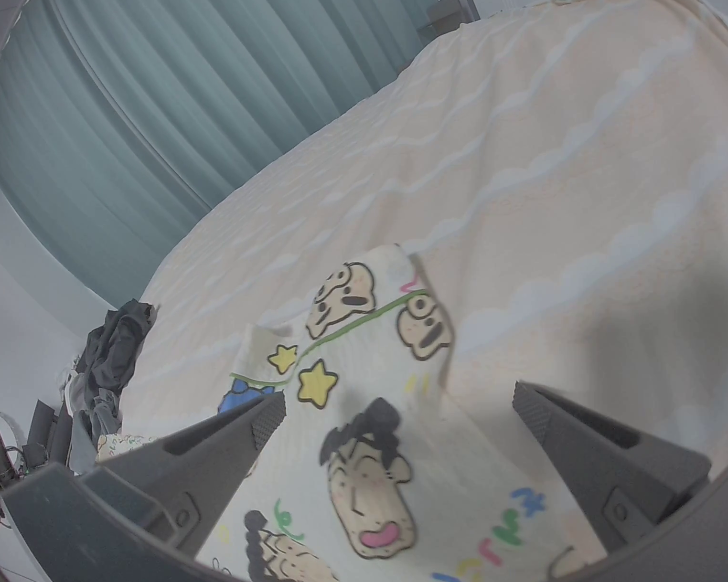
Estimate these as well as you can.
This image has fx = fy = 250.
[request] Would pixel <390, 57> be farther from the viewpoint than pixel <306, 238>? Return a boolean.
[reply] True
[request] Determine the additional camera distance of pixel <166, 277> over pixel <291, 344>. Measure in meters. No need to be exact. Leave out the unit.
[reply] 0.62
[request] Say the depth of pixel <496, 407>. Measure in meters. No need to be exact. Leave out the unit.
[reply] 0.09
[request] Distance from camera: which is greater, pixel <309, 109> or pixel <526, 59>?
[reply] pixel <309, 109>
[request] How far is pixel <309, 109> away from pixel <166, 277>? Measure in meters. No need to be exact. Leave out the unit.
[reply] 1.03
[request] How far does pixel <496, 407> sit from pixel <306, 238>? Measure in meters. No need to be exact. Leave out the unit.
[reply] 0.23
